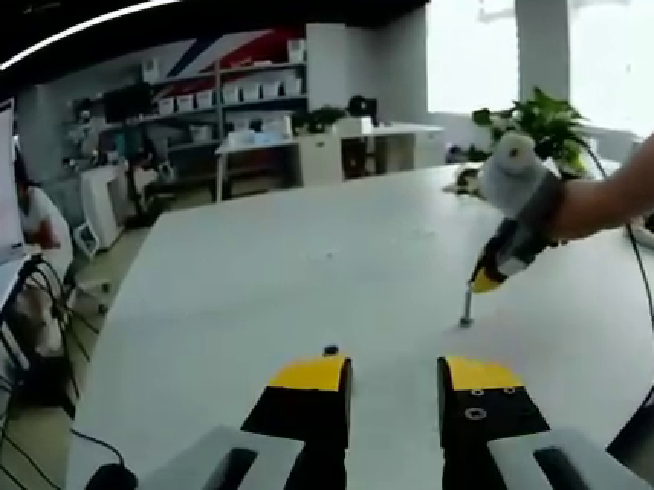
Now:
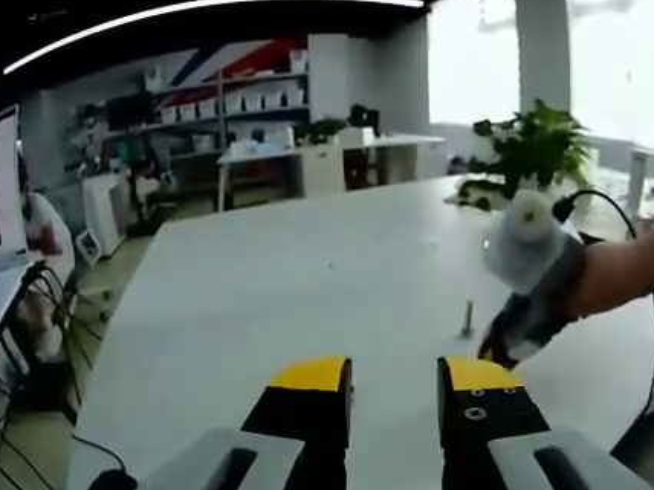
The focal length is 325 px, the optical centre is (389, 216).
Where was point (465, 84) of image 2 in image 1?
[464, 73]
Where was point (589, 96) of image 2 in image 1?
[587, 87]
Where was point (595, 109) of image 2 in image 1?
[594, 99]
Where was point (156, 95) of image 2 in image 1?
[154, 86]
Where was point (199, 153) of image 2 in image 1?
[197, 144]
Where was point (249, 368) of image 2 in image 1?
[249, 361]
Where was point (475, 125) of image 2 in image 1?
[474, 115]
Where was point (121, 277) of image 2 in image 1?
[120, 269]
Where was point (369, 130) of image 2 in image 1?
[367, 119]
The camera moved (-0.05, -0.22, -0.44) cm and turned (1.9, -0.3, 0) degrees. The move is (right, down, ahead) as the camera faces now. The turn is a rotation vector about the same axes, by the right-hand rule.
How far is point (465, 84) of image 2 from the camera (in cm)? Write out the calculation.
In image 1: (464, 73)
Lens distortion: too large to triangulate
Depth by eye ≈ 380.9 cm
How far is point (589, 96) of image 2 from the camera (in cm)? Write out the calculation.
In image 1: (587, 87)
Lens distortion: too large to triangulate
Depth by eye ≈ 222.9 cm
